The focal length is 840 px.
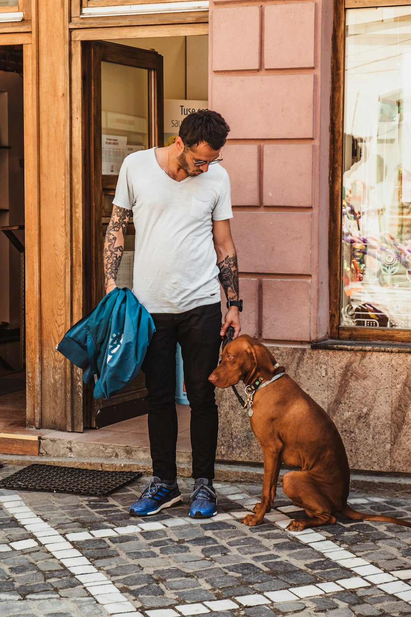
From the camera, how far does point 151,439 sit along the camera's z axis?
4.89m

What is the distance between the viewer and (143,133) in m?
6.89

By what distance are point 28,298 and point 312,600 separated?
11.2 ft

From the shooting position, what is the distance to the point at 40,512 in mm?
4879

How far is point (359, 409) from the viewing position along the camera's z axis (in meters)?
5.42

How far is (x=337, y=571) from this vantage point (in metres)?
4.02

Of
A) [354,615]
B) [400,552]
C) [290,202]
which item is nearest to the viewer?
[354,615]

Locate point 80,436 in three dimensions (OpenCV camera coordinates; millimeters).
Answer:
(-909, 927, 6117)

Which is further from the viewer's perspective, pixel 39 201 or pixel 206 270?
pixel 39 201

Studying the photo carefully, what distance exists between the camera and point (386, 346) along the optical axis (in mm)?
5422

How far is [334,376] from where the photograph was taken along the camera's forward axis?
17.9ft

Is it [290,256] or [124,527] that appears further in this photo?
[290,256]

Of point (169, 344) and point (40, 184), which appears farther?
point (40, 184)

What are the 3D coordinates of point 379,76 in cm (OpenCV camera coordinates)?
(116, -154, 561)

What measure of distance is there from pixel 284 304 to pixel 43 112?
226 centimetres

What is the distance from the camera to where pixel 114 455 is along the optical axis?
589 cm

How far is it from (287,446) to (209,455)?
51 cm

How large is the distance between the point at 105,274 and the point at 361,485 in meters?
2.14

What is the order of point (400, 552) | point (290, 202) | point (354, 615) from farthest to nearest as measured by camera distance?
point (290, 202) > point (400, 552) > point (354, 615)

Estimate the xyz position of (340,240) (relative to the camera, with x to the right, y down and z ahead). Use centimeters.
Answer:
(92, -46, 570)

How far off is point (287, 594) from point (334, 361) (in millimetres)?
1982

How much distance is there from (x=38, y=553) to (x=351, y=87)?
11.6 feet

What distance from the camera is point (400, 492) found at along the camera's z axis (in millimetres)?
5320
